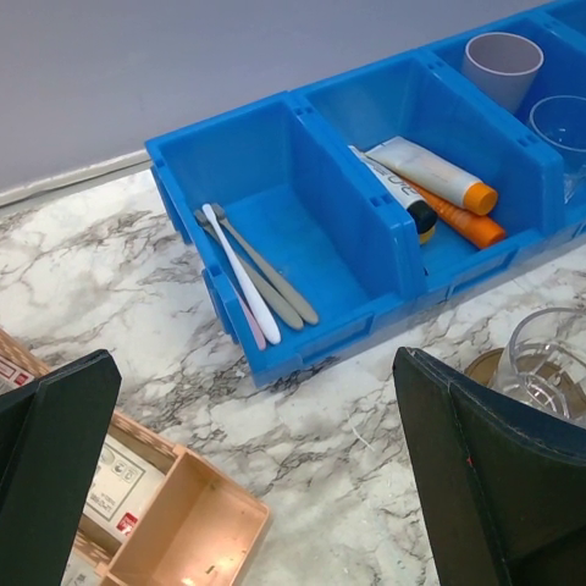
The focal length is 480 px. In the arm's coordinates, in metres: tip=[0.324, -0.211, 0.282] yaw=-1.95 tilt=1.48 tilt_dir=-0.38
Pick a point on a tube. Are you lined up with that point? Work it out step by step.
Tube: at (404, 158)
Spot straight below the gripper: (285, 519)
Offset right in the image ≈ 0.143 m
Offset up in the image ≈ 0.363 m
Image right, in the arm's axes = (cos(yaw), sin(yaw)) = (cos(-1.95), sin(-1.95)) = (-0.370, -0.929)
Image up, in the arm's axes = (-sin(yaw), cos(yaw)) = (0.929, -0.370)
Move = offset right × image right + offset up × image up = 0.143 × (-0.370, -0.929) + 0.363 × (0.929, -0.370) = (0.284, -0.267) m
Target = tip + move = (0.324, -0.211) + (0.284, -0.267) = (0.608, -0.478) m
Length of the move = √(0.284² + (-0.267)²) = 0.390 m
Lined up (within 0.02 m)? 0.390 ≥ 0.02, so no
